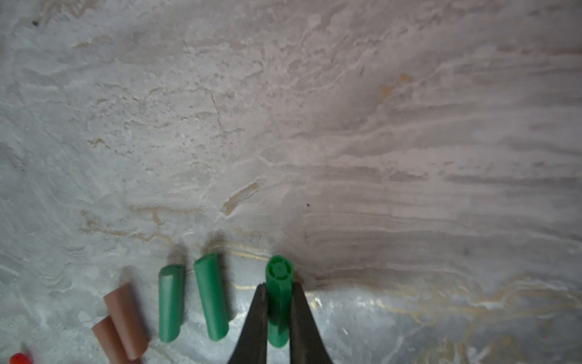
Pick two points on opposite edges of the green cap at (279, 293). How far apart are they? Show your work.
True size ≈ 3.9 cm
Edges: (279, 255), (279, 347)
Size in the image = 347 - 255 = 92 px
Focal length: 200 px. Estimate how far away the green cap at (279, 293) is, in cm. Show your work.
Depth = focal length · true size / size in the image = 200 · 3.9 / 92 = 8.5 cm
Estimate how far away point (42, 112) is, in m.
0.12
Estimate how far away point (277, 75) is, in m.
0.09
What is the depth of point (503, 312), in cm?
8.1
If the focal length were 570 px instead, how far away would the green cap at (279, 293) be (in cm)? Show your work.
Depth = focal length · true size / size in the image = 570 · 3.9 / 92 = 24.2 cm
